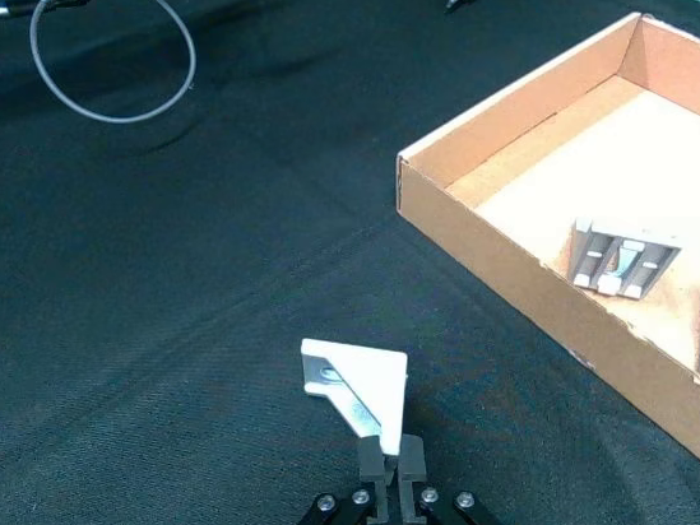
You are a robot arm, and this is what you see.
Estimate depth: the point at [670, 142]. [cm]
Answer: 29.9 cm
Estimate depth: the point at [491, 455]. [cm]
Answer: 19.4 cm
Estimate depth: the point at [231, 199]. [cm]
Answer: 28.6 cm
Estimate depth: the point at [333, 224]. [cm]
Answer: 27.2 cm
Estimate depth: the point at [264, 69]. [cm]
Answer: 36.5 cm
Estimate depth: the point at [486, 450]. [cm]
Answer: 19.6 cm
